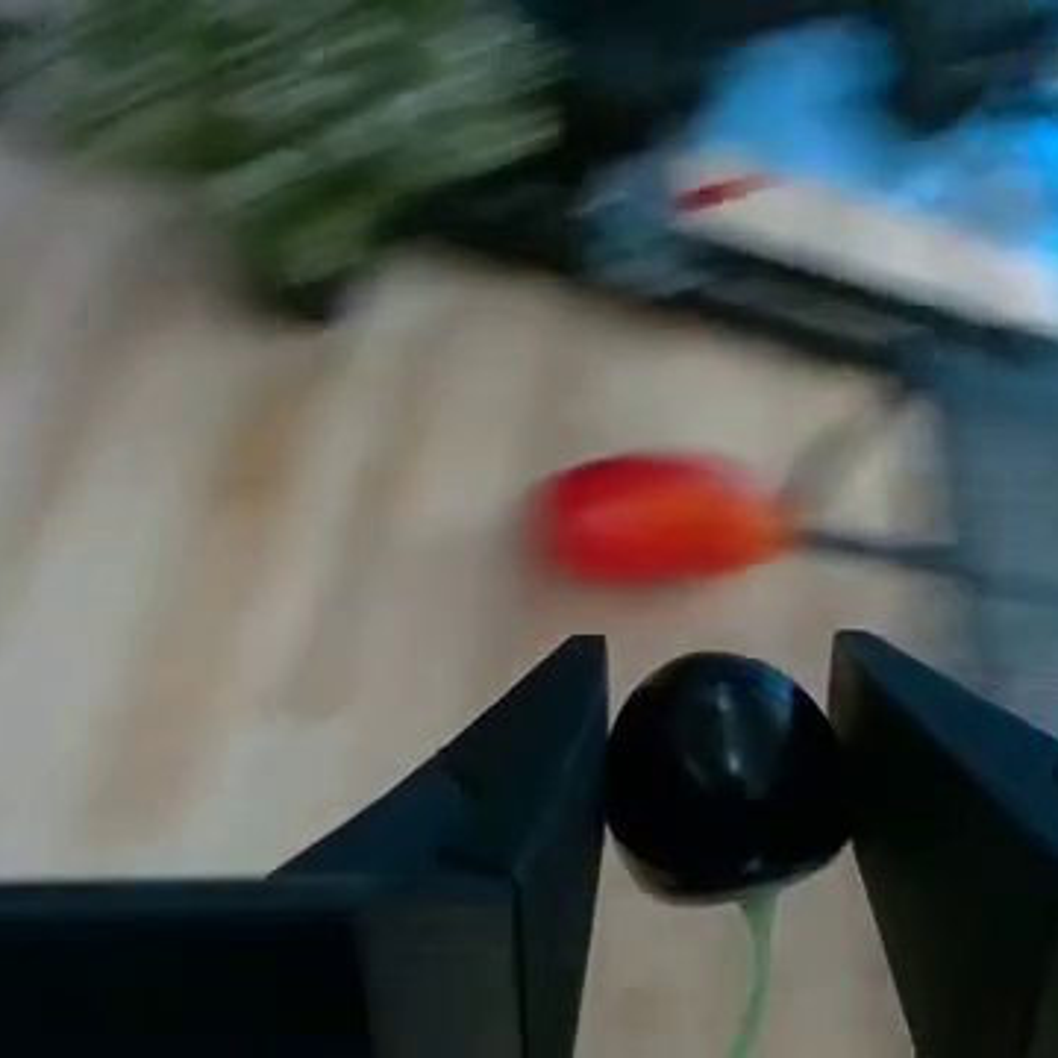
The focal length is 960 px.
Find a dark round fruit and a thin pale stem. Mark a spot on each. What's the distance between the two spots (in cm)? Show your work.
Dark round fruit: pixel (721, 771), depth ≈ 9.1 cm
Thin pale stem: pixel (759, 930), depth ≈ 37.6 cm
Offset across the image ≈ 14.1 cm
Depth offset = 37.6 - 9.1 = 28.5 cm
Distance = √(offset across the image² + depth offset²) = √(14.1² + 28.5²) = 31.8 cm
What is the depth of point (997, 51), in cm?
29.0
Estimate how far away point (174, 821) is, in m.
0.331
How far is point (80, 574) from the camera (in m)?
0.368
